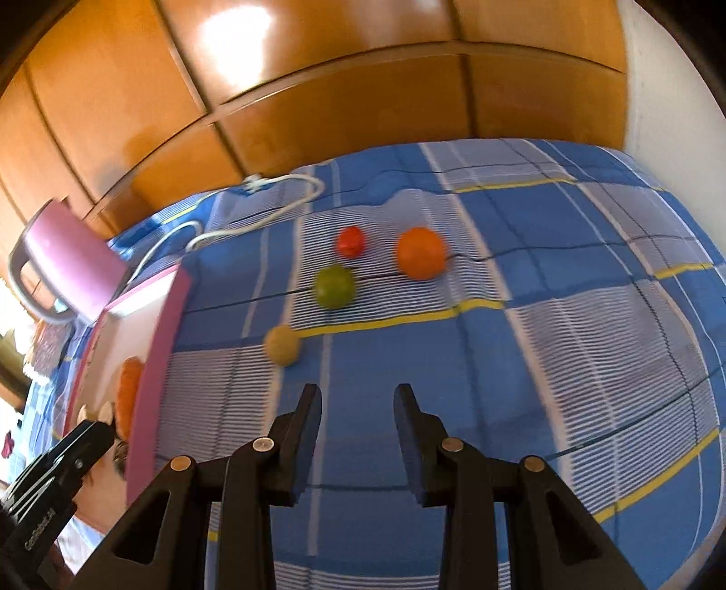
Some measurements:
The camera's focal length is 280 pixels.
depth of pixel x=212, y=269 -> 0.290 meters
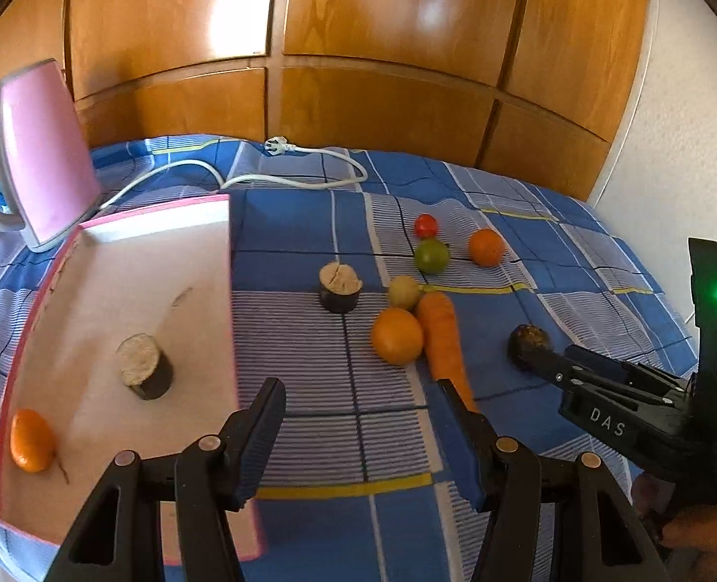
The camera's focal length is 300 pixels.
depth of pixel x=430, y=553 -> 0.112 meters
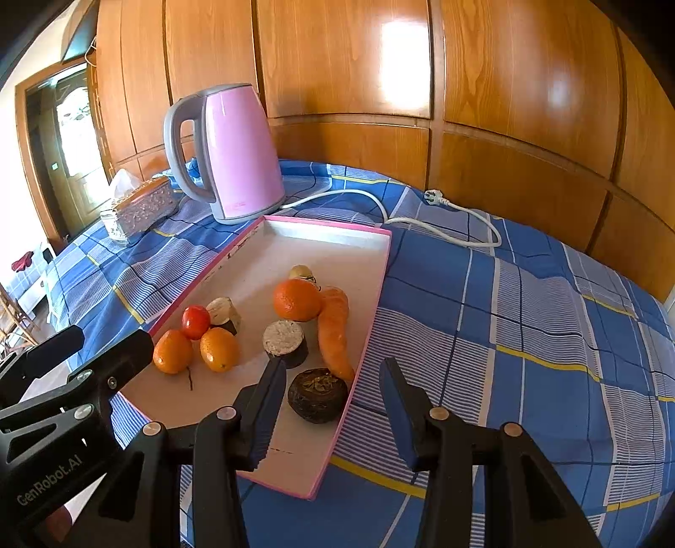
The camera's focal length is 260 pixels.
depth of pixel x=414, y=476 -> 0.139 meters
